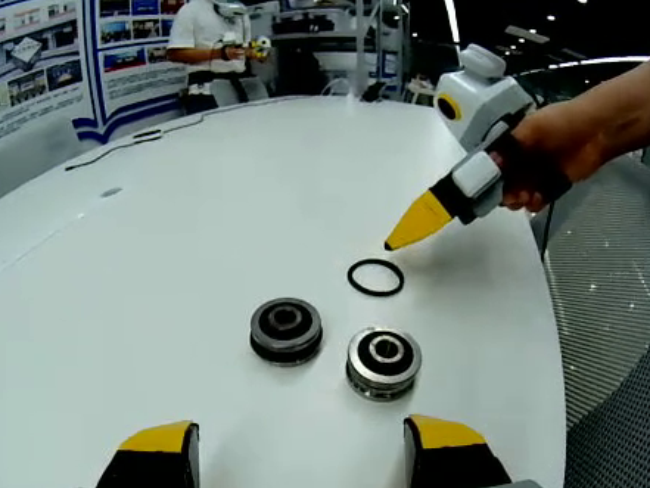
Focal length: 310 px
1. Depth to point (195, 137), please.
73.5 cm
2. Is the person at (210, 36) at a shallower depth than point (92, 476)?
No
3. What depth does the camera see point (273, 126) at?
81.5 cm
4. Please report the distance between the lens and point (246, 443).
12.8 cm
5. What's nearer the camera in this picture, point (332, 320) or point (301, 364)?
Point (301, 364)
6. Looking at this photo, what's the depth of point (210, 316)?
20.4 cm
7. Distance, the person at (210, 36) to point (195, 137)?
94.3 cm
